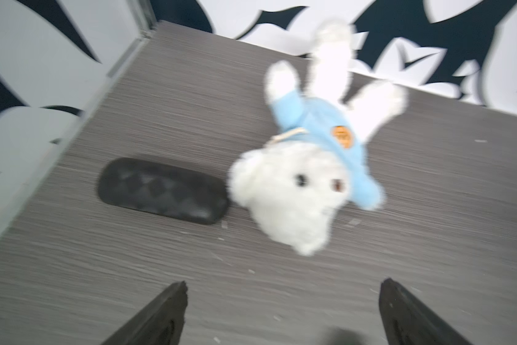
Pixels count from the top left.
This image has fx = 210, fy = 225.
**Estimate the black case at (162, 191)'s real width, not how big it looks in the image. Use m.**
roughly 0.061 m

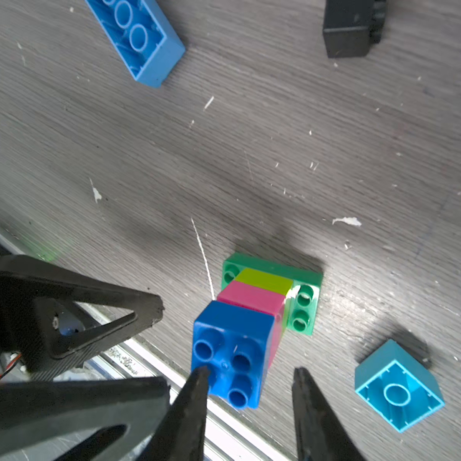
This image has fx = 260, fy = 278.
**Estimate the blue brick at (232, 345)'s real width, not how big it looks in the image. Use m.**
roughly 0.034 m

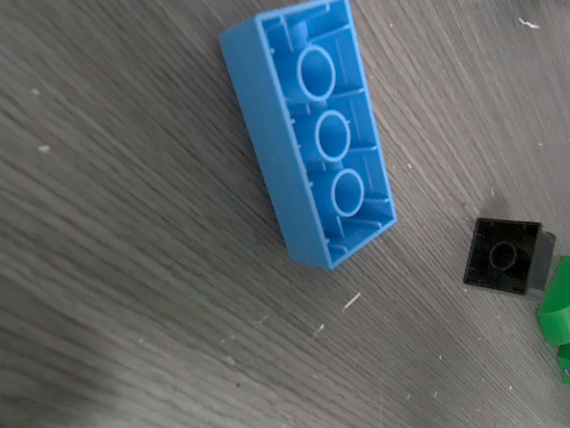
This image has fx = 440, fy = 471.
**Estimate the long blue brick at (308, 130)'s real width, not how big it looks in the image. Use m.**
roughly 0.036 m

